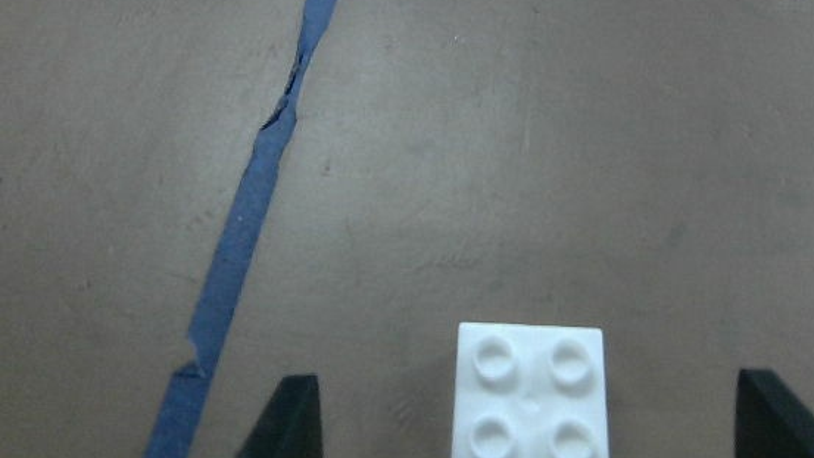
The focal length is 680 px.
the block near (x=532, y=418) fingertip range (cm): 1.9
